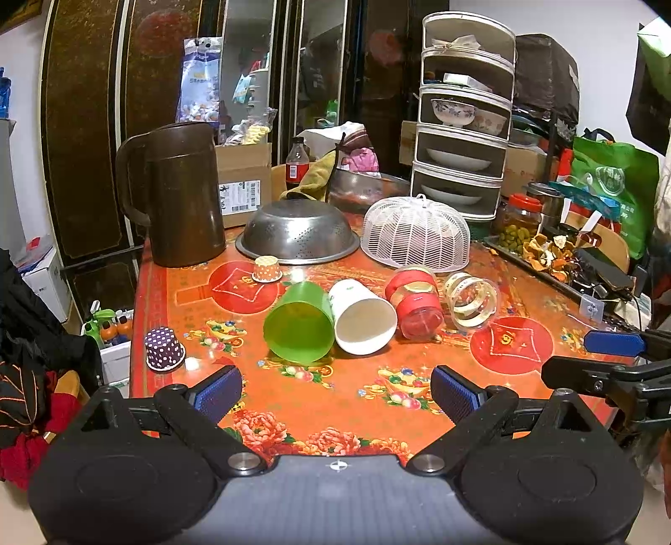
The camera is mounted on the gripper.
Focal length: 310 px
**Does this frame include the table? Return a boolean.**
True

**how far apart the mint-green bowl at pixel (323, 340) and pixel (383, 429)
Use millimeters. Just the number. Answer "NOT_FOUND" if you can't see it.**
NOT_FOUND

